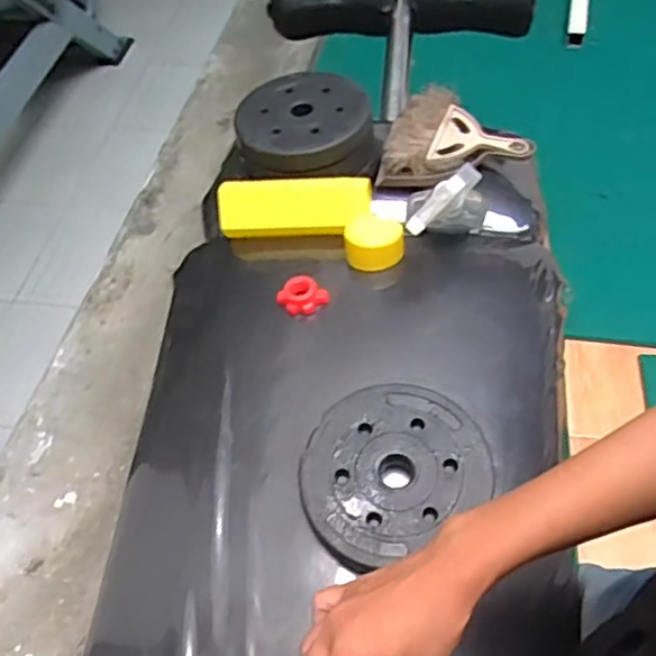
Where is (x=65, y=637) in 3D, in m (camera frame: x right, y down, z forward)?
(-0.434, 0.516, 1.152)

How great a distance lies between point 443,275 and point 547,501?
42.5 cm

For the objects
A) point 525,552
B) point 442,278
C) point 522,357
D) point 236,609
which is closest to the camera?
point 525,552

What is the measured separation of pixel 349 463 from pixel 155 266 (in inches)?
44.33

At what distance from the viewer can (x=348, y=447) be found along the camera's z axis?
625mm

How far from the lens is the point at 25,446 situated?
138.4cm

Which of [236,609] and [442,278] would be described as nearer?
[236,609]

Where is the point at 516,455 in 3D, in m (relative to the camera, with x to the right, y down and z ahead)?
(0.177, 0.120, 0.631)

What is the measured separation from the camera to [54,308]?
1.941m

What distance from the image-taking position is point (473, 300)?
0.747 metres

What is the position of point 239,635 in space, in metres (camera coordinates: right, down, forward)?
(-0.074, 0.260, 0.578)

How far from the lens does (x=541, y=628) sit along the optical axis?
554 mm

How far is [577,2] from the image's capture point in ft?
6.312

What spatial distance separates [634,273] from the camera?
1.856 meters

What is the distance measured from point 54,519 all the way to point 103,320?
1.509 feet

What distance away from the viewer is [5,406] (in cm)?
177.9

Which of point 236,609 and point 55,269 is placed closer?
point 236,609

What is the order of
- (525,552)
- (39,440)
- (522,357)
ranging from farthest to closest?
(39,440) > (522,357) > (525,552)

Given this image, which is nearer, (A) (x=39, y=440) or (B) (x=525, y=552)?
(B) (x=525, y=552)

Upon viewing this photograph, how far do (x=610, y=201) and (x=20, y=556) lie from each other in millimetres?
1538

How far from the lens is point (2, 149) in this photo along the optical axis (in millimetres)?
2319

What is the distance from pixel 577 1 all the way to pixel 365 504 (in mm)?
1829

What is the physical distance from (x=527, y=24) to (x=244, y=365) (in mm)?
870
